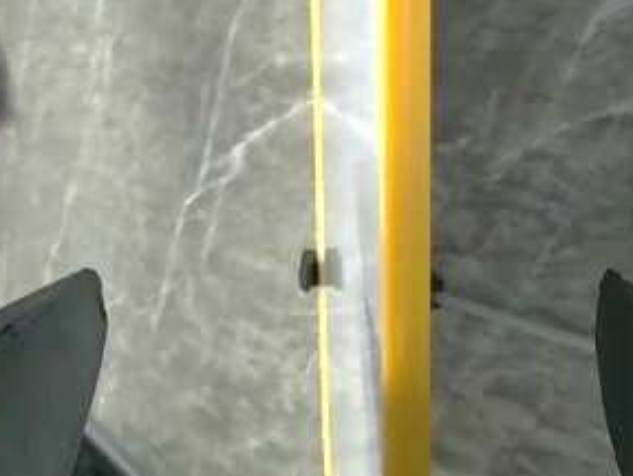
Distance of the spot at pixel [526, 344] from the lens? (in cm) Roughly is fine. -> From where the picture was taken, the spot at pixel [526, 344] is about 35 centimeters away.
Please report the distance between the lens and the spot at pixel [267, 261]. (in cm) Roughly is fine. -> From the lens, the spot at pixel [267, 261] is about 47 centimeters away.
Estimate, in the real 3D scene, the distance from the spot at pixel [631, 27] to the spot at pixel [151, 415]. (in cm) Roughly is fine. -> The spot at pixel [151, 415] lies at a distance from the spot at pixel [631, 27] of about 44 centimeters.
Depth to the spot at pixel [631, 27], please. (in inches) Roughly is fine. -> In camera coordinates, the spot at pixel [631, 27] has a depth of 11 inches.
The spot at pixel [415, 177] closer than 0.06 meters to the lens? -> no
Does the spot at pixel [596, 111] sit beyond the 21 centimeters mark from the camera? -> yes
